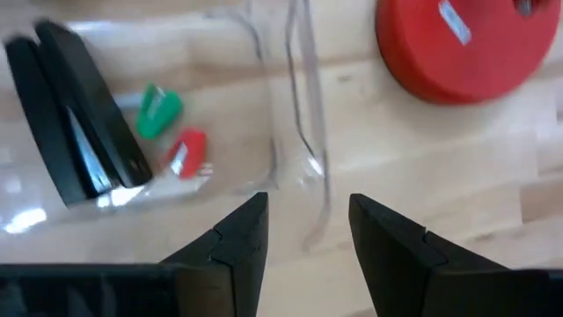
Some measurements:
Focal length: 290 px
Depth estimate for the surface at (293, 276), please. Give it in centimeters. The z-distance from the camera to the surface at (293, 276) is 25.5 centimeters.
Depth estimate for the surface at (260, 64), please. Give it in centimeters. The z-distance from the camera to the surface at (260, 64) is 23.0 centimeters.
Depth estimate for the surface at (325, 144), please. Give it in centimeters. The z-distance from the camera to the surface at (325, 144) is 24.4 centimeters.
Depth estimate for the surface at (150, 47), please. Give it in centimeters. The z-distance from the camera to the surface at (150, 47) is 21.8 centimeters.
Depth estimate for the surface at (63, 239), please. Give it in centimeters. The z-distance from the camera to the surface at (63, 239) is 22.9 centimeters.
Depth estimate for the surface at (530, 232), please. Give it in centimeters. The z-distance from the camera to the surface at (530, 232) is 27.9 centimeters.
